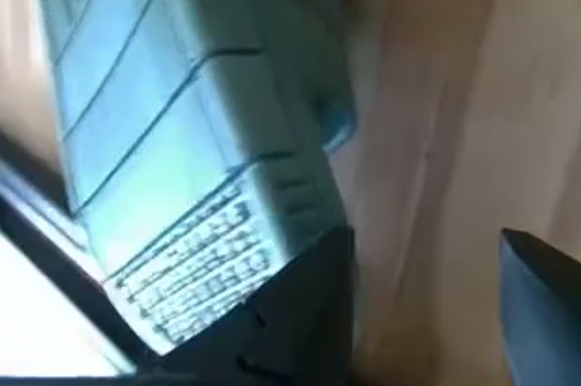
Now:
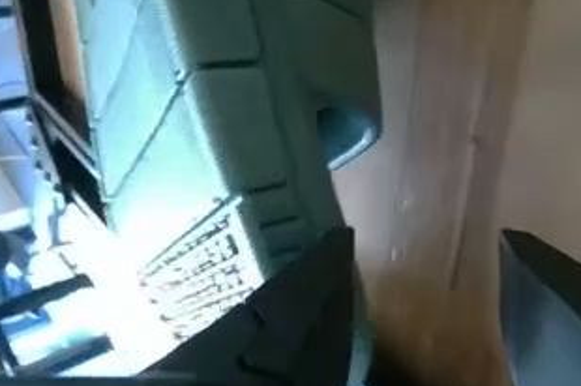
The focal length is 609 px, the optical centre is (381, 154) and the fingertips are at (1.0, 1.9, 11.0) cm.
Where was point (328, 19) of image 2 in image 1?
[314, 26]
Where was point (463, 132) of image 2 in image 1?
[417, 150]
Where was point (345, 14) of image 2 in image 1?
[325, 28]
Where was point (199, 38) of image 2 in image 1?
[214, 28]
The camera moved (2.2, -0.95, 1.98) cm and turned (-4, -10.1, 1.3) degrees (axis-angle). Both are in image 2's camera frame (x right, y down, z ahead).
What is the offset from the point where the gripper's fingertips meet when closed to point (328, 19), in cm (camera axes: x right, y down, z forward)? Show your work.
Match in image 1: (314, 26)
Lens distortion: small
Corrected for the turn = (314, 26) rotated by (4, 10.1, -1.3) degrees = (418, -18)
Disparity in x = 418 - 328 = 90 px
Pixels from centre = 418 - 381 = 37 px
Depth = (focal length × move right - pixels from centre × move ahead) / disparity = (609 × 2.2 - 37 × 1.98) / 90 = (1339.8 - 73.26) / 90 = 1266.54 / 90 = 14.1 cm
Right of the camera = (x - centre x) × depth / focal length = (328 - 381) × 14.1 / 609 = -1.2 cm
Down from the camera = (y - centre y) × depth / focal length = (19 - 154) × 14.1 / 609 = -3.1 cm
From the fingertips = (right, down, depth) - fingertips = (-1.2, -3.1, 14.1) - (1.0, 1.9, 11.0) = (-2.2, -5.0, 3.1) cm
Between the fingers? no
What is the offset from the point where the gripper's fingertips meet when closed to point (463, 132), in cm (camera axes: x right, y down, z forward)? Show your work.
Match in image 1: (417, 150)
Lens distortion: small
Corrected for the turn = (417, 150) rotated by (4, 10.1, -1.3) degrees = (527, 105)
Disparity in x = 527 - 463 = 64 px
Pixels from centre = 527 - 381 = 146 px
Depth = (focal length × move right - pixels from centre × move ahead) / disparity = (609 × 2.2 - 146 × 1.98) / 64 = (1339.8 - 289.08) / 64 = 1050.72 / 64 = 16.4 cm
Right of the camera = (x - centre x) × depth / focal length = (463 - 381) × 16.4 / 609 = 2.2 cm
Down from the camera = (y - centre y) × depth / focal length = (132 - 154) × 16.4 / 609 = -0.6 cm
From the fingertips = (right, down, depth) - fingertips = (2.2, -0.6, 16.4) - (1.0, 1.9, 11.0) = (1.2, -2.5, 5.4) cm
Between the fingers? no
